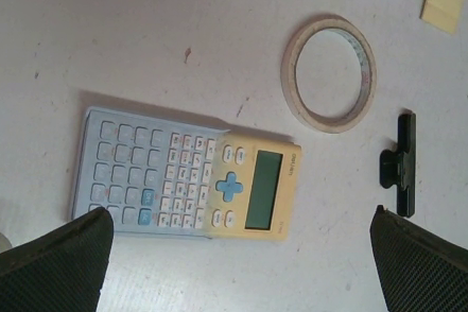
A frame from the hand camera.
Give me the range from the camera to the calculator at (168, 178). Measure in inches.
10.9 inches

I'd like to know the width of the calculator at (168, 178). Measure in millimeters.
77 millimeters

